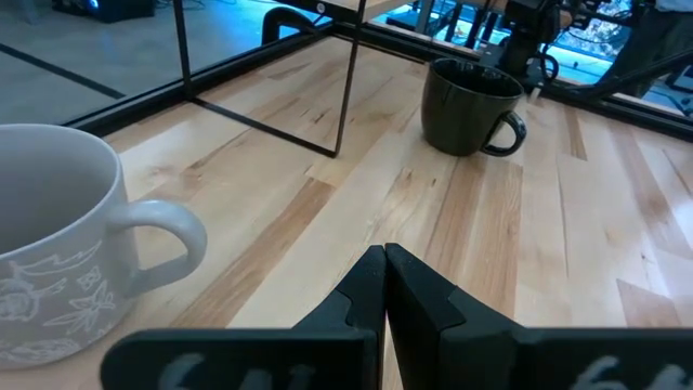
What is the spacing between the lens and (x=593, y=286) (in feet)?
0.99

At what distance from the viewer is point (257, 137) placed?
1.281ft

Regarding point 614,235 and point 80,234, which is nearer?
point 80,234

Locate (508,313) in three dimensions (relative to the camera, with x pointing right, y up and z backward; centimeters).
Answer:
(12.0, -8.7, -26.5)

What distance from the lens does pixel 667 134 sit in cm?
61.7

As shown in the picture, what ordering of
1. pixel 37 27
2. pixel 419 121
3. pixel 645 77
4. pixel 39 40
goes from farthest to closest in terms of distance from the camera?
pixel 37 27 → pixel 39 40 → pixel 645 77 → pixel 419 121

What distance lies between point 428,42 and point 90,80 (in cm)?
227.2

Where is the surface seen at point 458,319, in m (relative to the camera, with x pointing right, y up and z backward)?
(0.019, -0.021, -0.061)

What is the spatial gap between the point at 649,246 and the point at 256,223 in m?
0.39

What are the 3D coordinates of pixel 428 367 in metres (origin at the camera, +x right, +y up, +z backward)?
(0.015, -0.032, -0.066)

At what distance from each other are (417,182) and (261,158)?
0.17 metres

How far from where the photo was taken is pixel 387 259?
9.3cm

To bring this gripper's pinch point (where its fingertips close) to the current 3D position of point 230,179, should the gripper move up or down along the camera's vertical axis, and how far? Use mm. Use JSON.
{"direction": "up", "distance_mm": 37}

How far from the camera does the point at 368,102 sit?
1.666 feet

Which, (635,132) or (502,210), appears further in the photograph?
(635,132)

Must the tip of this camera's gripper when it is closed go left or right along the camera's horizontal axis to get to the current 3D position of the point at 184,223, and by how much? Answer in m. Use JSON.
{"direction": "left", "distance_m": 0.090}

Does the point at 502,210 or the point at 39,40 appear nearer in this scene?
the point at 502,210

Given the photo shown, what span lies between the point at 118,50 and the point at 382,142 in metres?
2.92

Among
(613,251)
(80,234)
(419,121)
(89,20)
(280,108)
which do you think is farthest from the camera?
(89,20)

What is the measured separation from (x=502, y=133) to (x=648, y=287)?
26.3 centimetres

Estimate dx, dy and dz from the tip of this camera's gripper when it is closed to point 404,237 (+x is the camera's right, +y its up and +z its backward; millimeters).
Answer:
(38, -15, -199)

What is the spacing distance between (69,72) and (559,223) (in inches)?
110.08

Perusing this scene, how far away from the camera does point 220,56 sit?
265.2cm

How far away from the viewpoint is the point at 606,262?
0.33 meters

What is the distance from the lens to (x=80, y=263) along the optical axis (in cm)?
15.6

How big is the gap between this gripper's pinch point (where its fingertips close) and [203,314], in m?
0.16

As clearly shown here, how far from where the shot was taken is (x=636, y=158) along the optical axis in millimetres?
520
